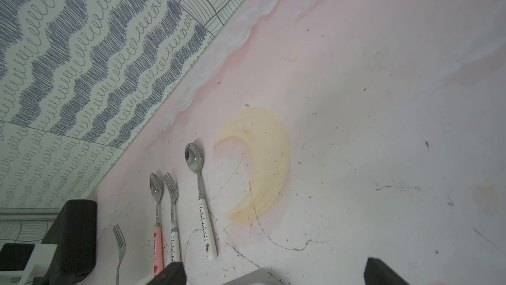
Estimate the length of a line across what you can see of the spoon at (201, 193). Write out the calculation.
Real span ≈ 17.3 cm
Endpoints: (190, 143), (215, 257)
Span in pixels = √((215 − 190)² + (257 − 143)²) = 117 px
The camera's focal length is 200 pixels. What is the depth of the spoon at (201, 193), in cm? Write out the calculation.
Distance from the camera = focal length × real span ÷ span in pixels = 200 × 17.3 ÷ 117 = 29.6 cm
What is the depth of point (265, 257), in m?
0.23
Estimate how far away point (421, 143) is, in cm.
16.4
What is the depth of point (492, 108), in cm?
14.4
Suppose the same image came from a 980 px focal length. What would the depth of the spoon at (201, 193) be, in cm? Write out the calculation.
Distance from the camera = focal length × real span ÷ span in pixels = 980 × 17.3 ÷ 117 = 144.9 cm
